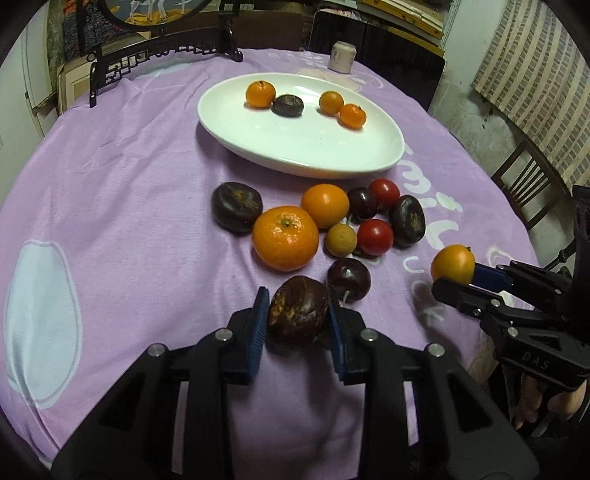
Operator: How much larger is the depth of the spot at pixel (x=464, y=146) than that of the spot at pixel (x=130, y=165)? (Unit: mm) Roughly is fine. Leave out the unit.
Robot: 972
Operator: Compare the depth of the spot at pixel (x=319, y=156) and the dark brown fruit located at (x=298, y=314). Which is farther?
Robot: spot at pixel (x=319, y=156)
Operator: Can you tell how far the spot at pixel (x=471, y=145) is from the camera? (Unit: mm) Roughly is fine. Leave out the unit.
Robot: 1097
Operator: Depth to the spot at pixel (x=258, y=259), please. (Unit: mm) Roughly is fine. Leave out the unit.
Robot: 159
